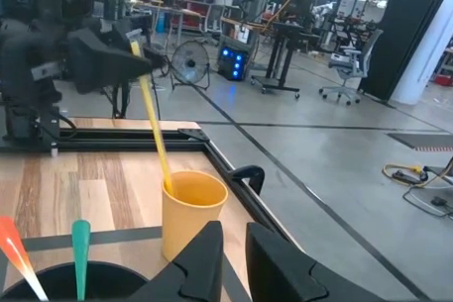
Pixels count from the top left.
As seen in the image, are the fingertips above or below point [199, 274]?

above

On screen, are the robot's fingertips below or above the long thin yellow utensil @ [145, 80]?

below

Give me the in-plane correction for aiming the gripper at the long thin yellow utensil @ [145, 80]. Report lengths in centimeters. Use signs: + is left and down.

7.0, -3.6

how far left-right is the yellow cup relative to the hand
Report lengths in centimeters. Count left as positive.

2.5

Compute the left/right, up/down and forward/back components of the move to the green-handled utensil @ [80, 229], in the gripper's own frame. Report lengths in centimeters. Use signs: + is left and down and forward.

12.6, 9.4, 16.9

